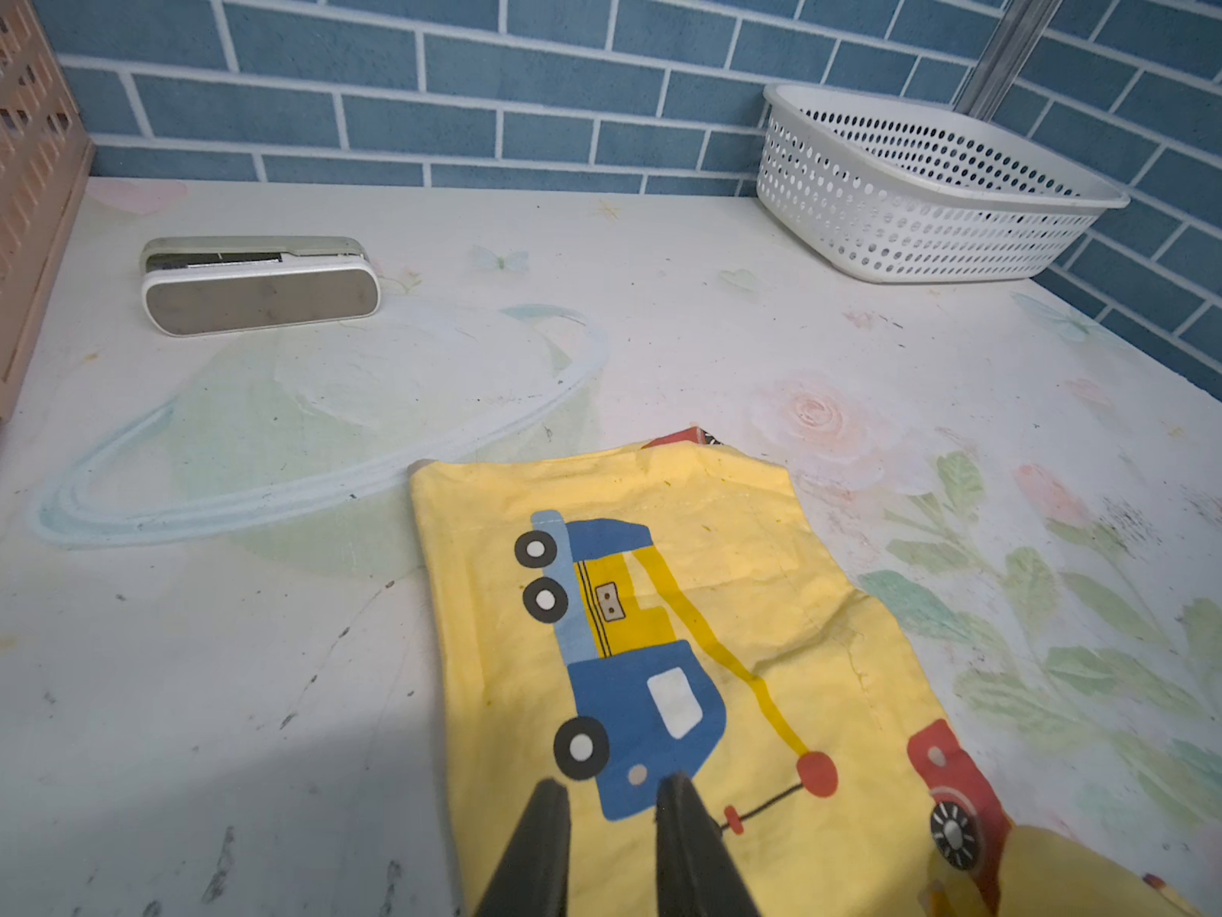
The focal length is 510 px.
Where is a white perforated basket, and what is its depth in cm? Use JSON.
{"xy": [910, 189], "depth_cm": 39.3}
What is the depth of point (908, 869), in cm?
15.9
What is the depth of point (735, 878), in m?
0.068
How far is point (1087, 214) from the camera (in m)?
0.480
